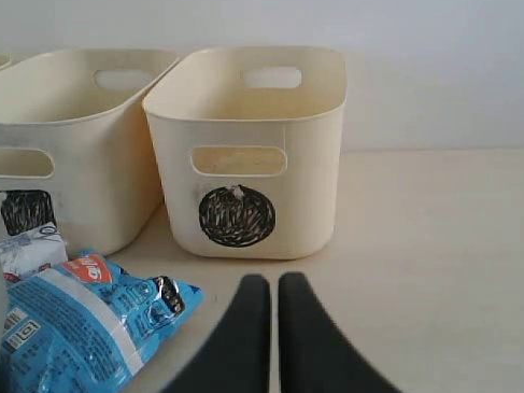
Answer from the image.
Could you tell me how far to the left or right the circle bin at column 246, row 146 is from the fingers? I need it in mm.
20 mm to the left, roughly.
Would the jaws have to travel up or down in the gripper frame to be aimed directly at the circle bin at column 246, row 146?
To aim directly at the circle bin at column 246, row 146, the end effector must shift, in its own frame, down.
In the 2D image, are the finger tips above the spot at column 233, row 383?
Yes.
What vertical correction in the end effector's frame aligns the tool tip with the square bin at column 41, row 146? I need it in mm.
The TCP, moving up or down in the gripper's own frame to center on the square bin at column 41, row 146, needs to go 63 mm down.
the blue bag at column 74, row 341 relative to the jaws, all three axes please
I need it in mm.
It needs 123 mm to the left, 145 mm down and 173 mm forward.
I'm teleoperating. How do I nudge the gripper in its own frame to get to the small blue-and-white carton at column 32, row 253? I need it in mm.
In the end effector's own frame, reaching the small blue-and-white carton at column 32, row 253 takes a move of 186 mm to the left, 135 mm down and 266 mm forward.
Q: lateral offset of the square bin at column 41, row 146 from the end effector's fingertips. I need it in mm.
My estimate is 186 mm to the left.
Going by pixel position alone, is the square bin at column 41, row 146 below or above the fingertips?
The square bin at column 41, row 146 appears above the fingertips in the camera image.
